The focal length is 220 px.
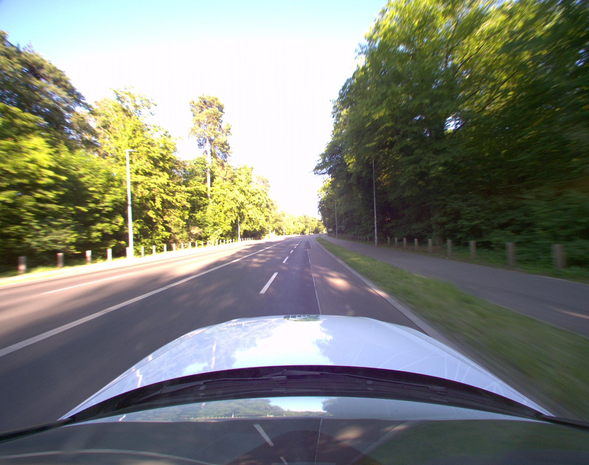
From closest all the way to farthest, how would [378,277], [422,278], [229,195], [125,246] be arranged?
1. [422,278]
2. [378,277]
3. [125,246]
4. [229,195]

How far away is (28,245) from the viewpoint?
11916mm

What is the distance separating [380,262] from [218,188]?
3413 cm

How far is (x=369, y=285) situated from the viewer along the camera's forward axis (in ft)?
21.3

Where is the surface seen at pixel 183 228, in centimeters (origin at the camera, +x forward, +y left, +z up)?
(2697, 1406, 33)

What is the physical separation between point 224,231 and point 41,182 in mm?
27886

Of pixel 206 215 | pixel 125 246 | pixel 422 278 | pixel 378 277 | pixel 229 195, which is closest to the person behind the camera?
pixel 422 278

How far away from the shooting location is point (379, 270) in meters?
8.36

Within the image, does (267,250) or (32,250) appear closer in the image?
(32,250)

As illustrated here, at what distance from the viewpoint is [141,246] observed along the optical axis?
20.0 metres

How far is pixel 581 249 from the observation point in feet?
21.3

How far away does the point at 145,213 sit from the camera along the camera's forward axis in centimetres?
2073

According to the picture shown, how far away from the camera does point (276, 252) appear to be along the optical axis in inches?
725

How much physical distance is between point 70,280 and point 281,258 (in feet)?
31.5

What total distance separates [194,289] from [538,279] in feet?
31.5

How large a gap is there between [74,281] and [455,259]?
15505mm

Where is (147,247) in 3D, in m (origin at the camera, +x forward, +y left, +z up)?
(20.78, 14.22, -1.55)

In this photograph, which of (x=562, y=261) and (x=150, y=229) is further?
(x=150, y=229)

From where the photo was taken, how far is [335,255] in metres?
15.0

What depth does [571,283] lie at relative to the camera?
5513mm

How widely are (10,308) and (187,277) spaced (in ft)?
13.1

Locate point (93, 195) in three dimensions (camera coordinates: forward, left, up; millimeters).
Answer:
(15059, 13998, 2414)

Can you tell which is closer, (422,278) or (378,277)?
(422,278)
